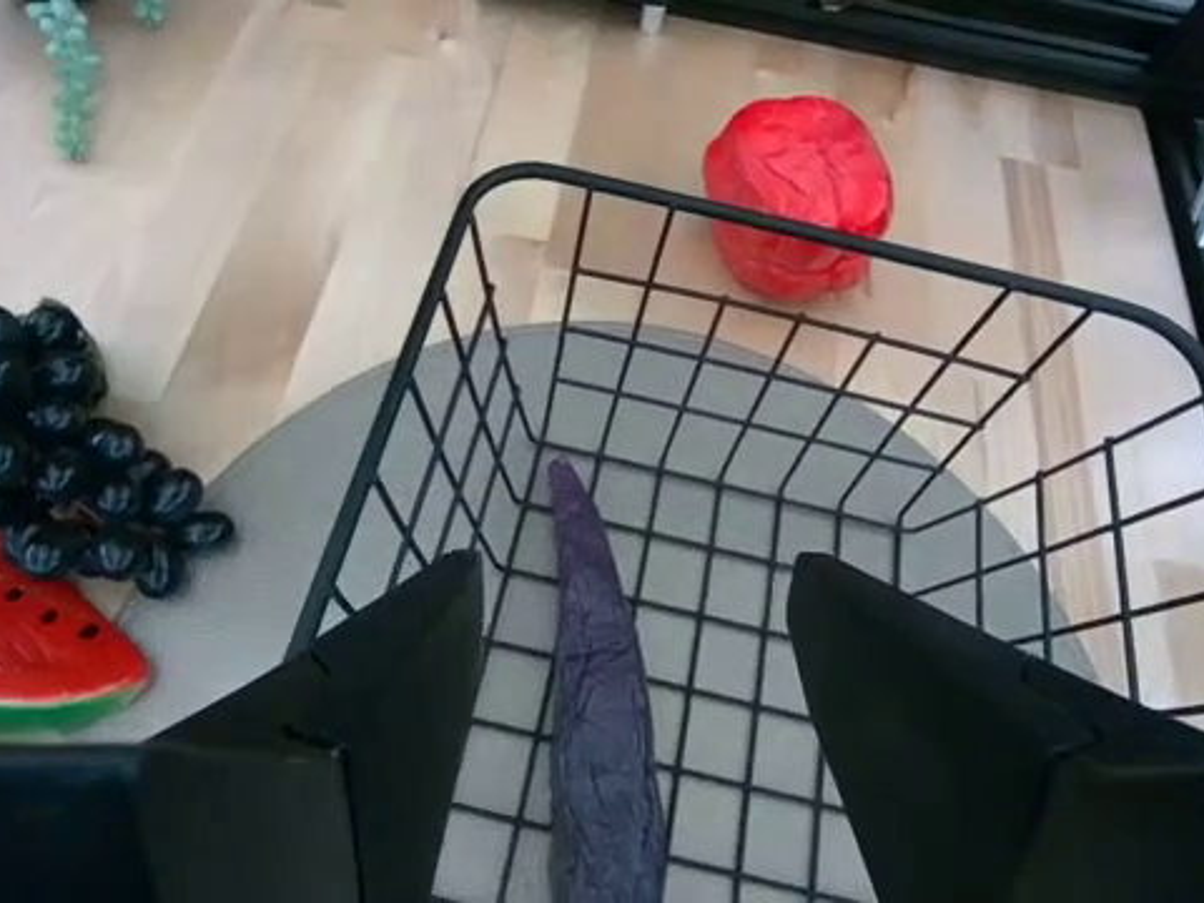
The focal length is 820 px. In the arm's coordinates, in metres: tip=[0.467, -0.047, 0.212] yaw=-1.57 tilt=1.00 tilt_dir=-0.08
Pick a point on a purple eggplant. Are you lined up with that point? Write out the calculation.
Purple eggplant: at (603, 675)
Spot straight below the gripper: (515, 879)
Offset right in the image: about 0.023 m
Offset up in the image: about 0.054 m
Image right, in the arm's axes = (cos(yaw), sin(yaw)) = (cos(-1.57), sin(-1.57)) = (0.001, -1.000)
Image up, in the arm's axes = (-sin(yaw), cos(yaw)) = (1.000, 0.001)
Move = offset right * image right + offset up * image up = 0.023 * (0.001, -1.000) + 0.054 * (1.000, 0.001) = (0.054, -0.023) m
New position = tip + move = (0.467, -0.047) + (0.054, -0.023) = (0.521, -0.070) m
Length of the move = sqrt(0.054^2 + (-0.023)^2) = 0.059 m
Lined up (within 0.02 m)? 0.059 >= 0.02, so no
